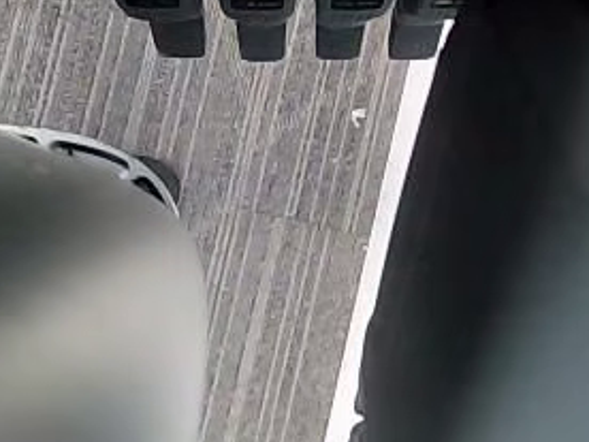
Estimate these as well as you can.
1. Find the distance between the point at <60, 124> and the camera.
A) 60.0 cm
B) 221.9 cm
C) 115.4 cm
A) 60.0 cm
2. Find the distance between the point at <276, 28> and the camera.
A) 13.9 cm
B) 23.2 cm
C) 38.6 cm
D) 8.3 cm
A) 13.9 cm
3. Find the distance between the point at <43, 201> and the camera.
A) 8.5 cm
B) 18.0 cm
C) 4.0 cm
A) 8.5 cm
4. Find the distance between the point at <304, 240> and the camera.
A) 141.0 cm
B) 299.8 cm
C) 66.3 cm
C) 66.3 cm
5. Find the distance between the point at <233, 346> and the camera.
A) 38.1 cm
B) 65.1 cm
B) 65.1 cm
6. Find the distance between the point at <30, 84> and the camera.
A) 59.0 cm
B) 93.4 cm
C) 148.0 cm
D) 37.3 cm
A) 59.0 cm
